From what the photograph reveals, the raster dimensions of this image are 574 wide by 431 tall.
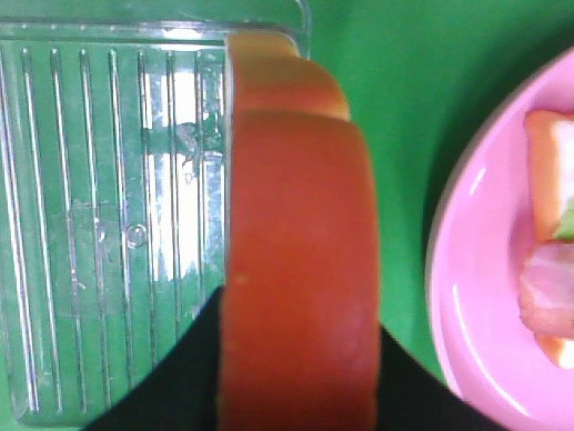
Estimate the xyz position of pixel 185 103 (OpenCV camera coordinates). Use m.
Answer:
(-0.041, -0.045, 0.218)

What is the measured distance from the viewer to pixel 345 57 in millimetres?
217

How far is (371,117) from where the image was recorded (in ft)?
0.74

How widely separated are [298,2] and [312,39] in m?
0.01

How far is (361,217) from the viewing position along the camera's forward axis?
0.07 m

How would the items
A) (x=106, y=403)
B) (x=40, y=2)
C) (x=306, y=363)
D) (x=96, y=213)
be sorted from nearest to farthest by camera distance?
(x=306, y=363) < (x=40, y=2) < (x=96, y=213) < (x=106, y=403)

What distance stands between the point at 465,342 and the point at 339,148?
0.19 meters

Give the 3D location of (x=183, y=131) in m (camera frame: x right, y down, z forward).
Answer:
(-0.042, -0.034, 0.221)

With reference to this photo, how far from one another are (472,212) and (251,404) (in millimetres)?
187

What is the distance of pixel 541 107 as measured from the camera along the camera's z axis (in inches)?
8.55

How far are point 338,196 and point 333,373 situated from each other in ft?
0.07

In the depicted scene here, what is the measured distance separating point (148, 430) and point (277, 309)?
0.072 ft

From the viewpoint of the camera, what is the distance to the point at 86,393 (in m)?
0.26

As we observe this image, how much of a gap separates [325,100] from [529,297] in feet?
0.56

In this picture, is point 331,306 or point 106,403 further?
point 106,403

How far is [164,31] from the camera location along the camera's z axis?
8.24 inches

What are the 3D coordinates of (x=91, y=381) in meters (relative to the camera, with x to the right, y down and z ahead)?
(-0.089, 0.075, 0.254)

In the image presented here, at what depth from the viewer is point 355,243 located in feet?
0.22

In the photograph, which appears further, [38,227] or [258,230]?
[38,227]

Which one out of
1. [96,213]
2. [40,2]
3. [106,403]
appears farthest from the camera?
[106,403]

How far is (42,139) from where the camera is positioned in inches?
8.63

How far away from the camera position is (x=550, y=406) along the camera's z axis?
0.26 meters
